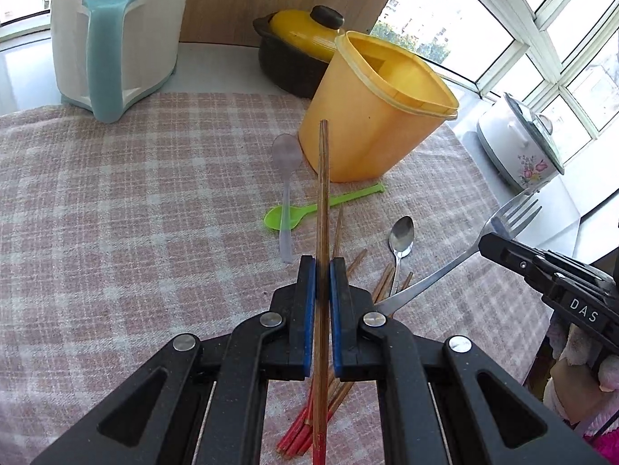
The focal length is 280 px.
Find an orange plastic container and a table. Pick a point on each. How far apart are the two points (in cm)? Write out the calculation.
Orange plastic container: pixel (378, 121), depth ≈ 23.7 cm
Table: pixel (94, 225), depth ≈ 17.7 cm
Offset across the image ≈ 25.9 cm
Depth offset = 23.7 - 17.7 = 6.0 cm
Distance = sqrt(offset across the image^2 + depth offset^2) = sqrt(25.9^2 + 6.0^2) = 26.6 cm
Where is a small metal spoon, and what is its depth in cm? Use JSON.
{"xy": [401, 241], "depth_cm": 32.2}
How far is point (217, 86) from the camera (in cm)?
33.5
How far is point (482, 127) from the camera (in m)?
0.630
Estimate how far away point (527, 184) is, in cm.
56.0
